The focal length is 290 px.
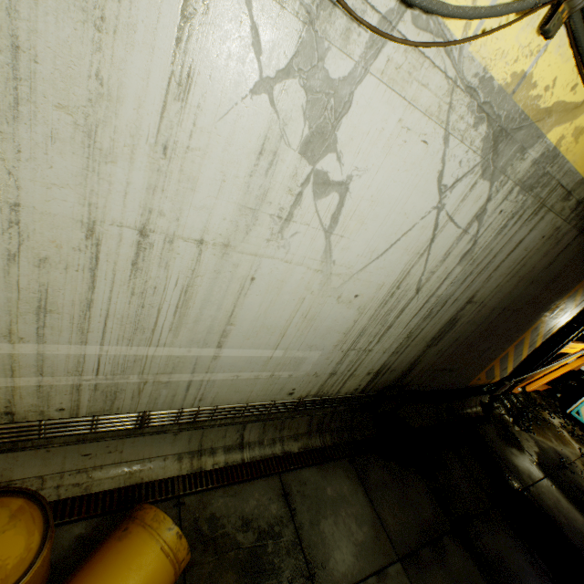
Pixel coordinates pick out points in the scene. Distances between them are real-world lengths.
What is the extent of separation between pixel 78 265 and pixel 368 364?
13.5ft

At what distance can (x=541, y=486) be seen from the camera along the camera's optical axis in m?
7.00

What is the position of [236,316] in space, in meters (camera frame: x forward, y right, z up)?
(3.07, -0.58, -0.25)

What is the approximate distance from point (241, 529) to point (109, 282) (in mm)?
3544

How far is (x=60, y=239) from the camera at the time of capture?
2018 mm

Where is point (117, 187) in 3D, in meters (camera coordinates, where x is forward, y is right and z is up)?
(1.95, -1.16, 0.70)

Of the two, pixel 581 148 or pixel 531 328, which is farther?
pixel 531 328

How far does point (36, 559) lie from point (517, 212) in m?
5.78

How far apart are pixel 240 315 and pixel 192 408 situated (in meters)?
1.62

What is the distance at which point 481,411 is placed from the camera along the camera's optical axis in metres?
8.50

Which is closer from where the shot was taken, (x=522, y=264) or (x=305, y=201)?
(x=305, y=201)

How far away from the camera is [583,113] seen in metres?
3.06

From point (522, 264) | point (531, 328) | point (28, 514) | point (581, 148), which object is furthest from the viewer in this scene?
point (531, 328)

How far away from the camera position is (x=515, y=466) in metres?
7.18

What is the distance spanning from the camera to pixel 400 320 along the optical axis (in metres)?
4.31

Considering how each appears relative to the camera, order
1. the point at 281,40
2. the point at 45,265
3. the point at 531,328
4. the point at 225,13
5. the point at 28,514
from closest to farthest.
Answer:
1. the point at 225,13
2. the point at 281,40
3. the point at 45,265
4. the point at 28,514
5. the point at 531,328

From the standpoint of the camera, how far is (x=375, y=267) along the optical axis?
3385mm

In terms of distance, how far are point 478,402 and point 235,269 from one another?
910 centimetres

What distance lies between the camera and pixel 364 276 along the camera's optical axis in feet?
11.2

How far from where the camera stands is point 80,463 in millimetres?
3484

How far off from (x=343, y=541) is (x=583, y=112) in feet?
19.7

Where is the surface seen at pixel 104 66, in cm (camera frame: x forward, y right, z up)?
(157, -101, 122)

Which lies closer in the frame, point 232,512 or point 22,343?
point 22,343
